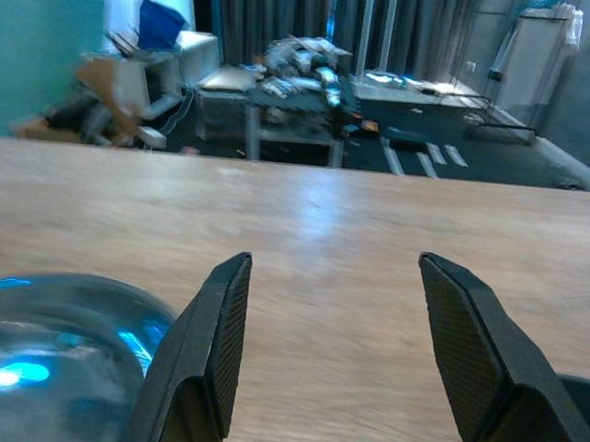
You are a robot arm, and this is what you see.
<question>Next: the spot at pixel x=205, y=187 or the spot at pixel x=469, y=247, which is closer to the camera?</question>
<answer>the spot at pixel x=469, y=247</answer>
<question>Can you measure the spot at pixel x=62, y=262 to the spot at pixel x=525, y=377, in mm?</question>
<answer>approximately 330 millimeters</answer>
<question>What's the length of the vector from the spot at pixel x=313, y=231 to the spot at pixel x=306, y=419, in mm?</question>
<answer>approximately 191 millimeters</answer>
<question>The spot at pixel x=325, y=428 is it farther from camera than the spot at pixel x=525, y=377?</question>
<answer>yep</answer>
